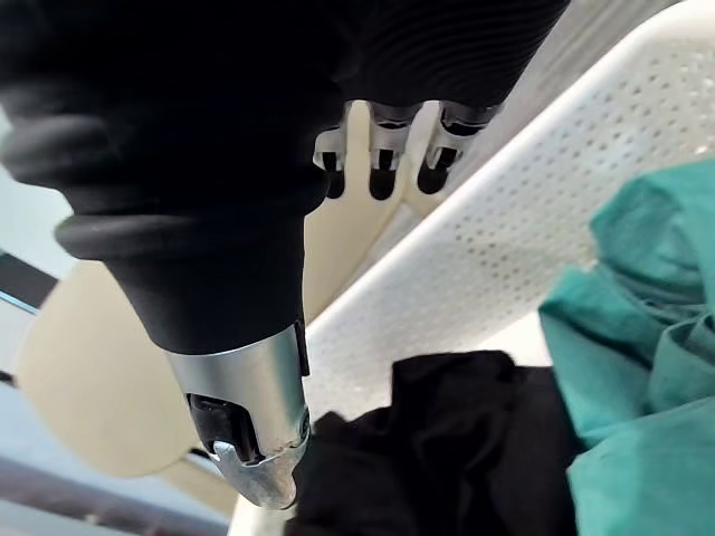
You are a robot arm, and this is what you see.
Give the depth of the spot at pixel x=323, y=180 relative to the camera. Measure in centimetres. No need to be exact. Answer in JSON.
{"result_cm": 6}

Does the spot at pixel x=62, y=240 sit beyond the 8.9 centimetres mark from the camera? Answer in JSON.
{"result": false}

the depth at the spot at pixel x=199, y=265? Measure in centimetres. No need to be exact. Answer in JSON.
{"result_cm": 5}

